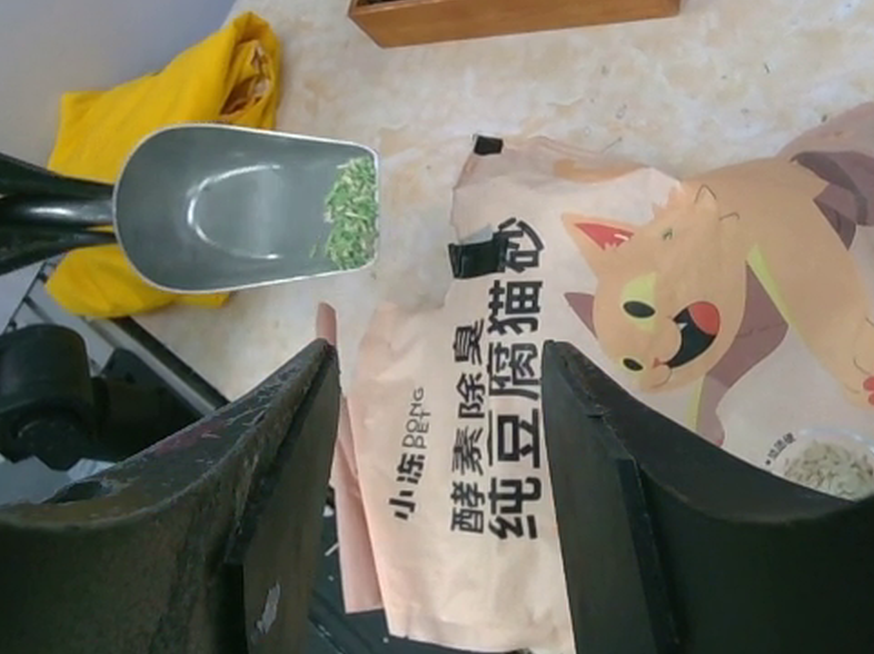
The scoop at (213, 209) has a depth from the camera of 365 millimeters.
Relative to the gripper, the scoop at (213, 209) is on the left.
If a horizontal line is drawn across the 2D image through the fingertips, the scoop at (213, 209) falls above it.
